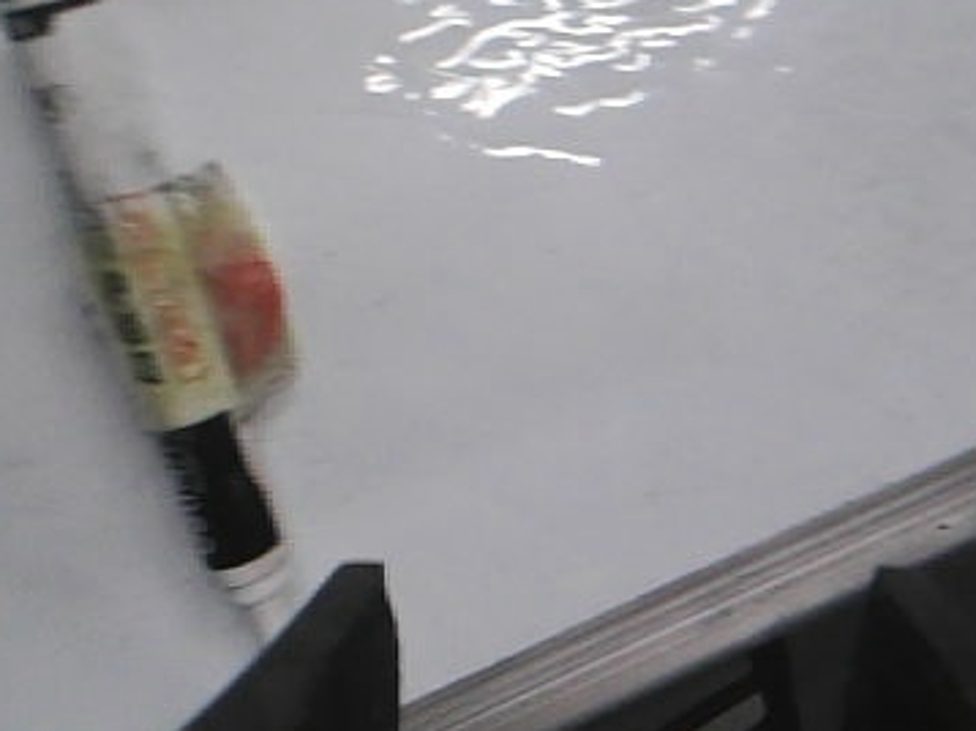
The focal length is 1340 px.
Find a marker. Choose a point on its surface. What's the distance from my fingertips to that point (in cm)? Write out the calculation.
Where the fingertips would meet: pixel (618, 660), depth: about 11.6 cm
Marker: pixel (145, 285), depth: about 21.8 cm
Ahead = object depth - fingertip depth = 21.8 - 11.6 = 10.2 cm
Right of the fingertips: about -7.7 cm
Down from the fingertips: about -3.2 cm
Total distance = sqrt(ahead^2 + right^2 + down^2) = sqrt(10.2^2 + (-7.7)^2 + (-3.2)^2) = 13.2 cm
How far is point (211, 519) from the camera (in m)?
0.231
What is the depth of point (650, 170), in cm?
26.0
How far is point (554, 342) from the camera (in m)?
0.262
